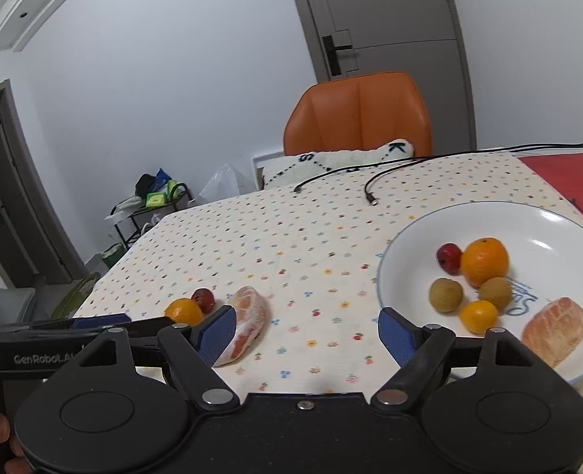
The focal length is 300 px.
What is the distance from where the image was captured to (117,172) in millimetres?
1953

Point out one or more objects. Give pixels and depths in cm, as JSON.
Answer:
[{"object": "red fruit", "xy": [449, 257], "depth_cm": 22.3}, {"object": "plate", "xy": [552, 232], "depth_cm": 19.3}, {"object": "loose slice", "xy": [251, 319], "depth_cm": 24.3}]

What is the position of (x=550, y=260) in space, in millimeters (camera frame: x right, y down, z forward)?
(226, 20, 187)

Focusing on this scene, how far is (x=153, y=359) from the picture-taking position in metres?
0.08

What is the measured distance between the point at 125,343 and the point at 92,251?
301.9 cm

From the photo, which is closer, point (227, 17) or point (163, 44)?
point (227, 17)

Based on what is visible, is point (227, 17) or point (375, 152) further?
point (227, 17)

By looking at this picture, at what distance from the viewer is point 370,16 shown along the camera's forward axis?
123.8 cm

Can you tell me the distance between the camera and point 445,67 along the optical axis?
130.8 cm

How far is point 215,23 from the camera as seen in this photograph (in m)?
1.36

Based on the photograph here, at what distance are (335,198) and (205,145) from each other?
61.34 inches

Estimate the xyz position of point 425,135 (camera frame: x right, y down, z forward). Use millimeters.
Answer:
(346, -266, 687)

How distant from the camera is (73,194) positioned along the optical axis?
2.11 metres

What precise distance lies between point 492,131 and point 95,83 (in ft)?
8.38

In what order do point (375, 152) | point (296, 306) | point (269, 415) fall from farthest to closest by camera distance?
point (375, 152), point (296, 306), point (269, 415)

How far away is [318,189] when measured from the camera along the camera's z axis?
1.612 feet

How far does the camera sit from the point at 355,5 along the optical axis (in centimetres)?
121.6

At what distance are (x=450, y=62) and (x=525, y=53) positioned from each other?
2.115 feet
